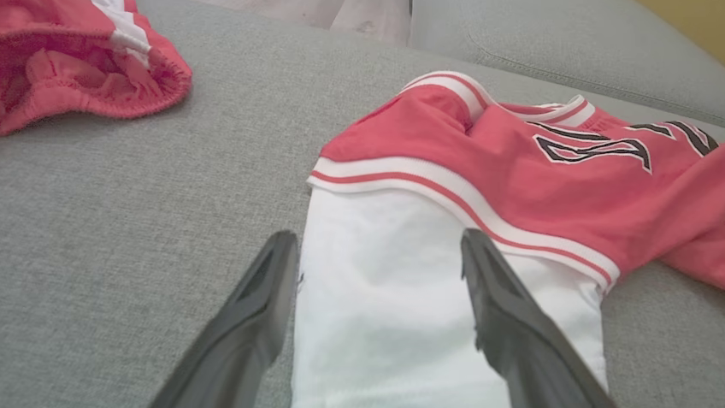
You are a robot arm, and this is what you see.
**Can you see the garment? Write 1 for yes and 0 for no.**
1

**Could you estimate how far the spot at (x=511, y=323) is from the camera (meters)?**
around 0.077m

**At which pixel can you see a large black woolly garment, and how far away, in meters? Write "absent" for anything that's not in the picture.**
absent

**camera to the spot at (x=184, y=341) distance pls
Report lengths in meters.**
around 0.146m

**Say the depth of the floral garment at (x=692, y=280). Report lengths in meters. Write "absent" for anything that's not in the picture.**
absent

